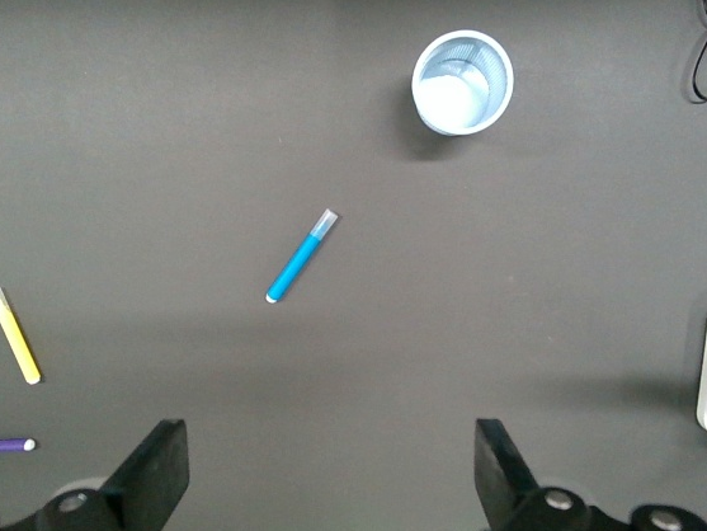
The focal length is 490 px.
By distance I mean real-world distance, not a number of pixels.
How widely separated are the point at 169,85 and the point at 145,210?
14.8 centimetres

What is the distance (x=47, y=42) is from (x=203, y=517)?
2.064 ft

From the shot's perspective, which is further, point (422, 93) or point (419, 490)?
point (419, 490)

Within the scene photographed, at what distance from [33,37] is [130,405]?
18.18 inches

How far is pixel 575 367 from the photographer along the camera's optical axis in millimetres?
582

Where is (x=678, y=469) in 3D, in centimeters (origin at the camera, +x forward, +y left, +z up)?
(59.5, -39.7, -24.9)

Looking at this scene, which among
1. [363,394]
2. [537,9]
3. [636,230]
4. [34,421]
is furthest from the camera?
[34,421]

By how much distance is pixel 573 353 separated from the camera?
0.579 metres

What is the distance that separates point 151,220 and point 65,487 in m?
0.404

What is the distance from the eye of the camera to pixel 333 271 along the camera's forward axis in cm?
58.4

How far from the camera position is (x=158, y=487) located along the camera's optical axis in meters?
0.131

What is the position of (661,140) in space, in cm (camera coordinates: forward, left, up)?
(52.4, -33.2, 13.5)

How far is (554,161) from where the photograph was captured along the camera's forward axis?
1.764ft

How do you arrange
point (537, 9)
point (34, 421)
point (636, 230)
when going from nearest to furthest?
point (537, 9), point (636, 230), point (34, 421)

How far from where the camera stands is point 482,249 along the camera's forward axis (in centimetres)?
56.4

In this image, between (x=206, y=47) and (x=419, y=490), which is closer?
(x=206, y=47)

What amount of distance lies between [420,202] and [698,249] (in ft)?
1.030

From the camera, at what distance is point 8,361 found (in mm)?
645

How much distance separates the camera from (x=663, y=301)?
55.8 centimetres

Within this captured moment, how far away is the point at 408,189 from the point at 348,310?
6.27 inches

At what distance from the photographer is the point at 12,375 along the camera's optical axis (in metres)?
0.649

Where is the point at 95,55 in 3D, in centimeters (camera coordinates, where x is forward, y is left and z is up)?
(55.9, 29.6, 24.2)
